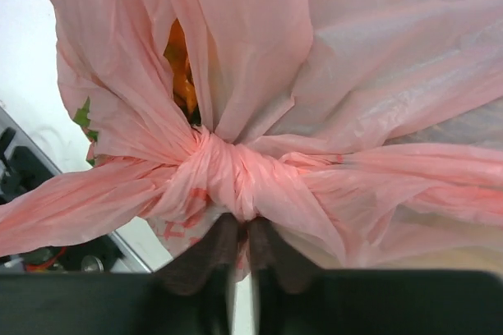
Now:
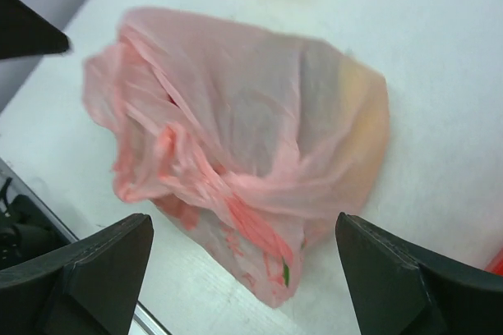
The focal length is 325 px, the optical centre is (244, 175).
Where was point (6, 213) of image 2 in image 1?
[5, 172]
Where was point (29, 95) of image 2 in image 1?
[9, 5]
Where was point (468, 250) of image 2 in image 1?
out of view
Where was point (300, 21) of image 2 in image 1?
out of view
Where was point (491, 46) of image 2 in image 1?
out of view
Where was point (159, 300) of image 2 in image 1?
hidden
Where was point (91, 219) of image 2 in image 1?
hidden
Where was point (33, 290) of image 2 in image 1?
on the gripper
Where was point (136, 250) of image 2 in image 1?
on the gripper
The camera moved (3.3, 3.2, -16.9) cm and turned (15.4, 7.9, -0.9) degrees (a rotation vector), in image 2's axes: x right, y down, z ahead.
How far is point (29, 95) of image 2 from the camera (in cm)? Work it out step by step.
Same point in image 1: (9, 5)
Lens distortion: small
With the camera's turn undone = (9, 5) rotated by (-15.4, -7.9, 0.9) degrees = (-35, 89)
Parallax in x = -35 - 29 = -64 px
Pixels from centre = -35 - 244 = -279 px
Depth = (focal length * move right - pixels from centre * move ahead) / parallax = (325 * 3.3 - (-279) * (-16.9)) / (-64) = (1072.5 - 4715.1) / (-64) = -3642.6 / (-64) = 56.9 cm
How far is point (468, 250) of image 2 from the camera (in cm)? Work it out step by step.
Same point in image 1: out of view, so can't triangulate
Depth ≈ 34.5 cm
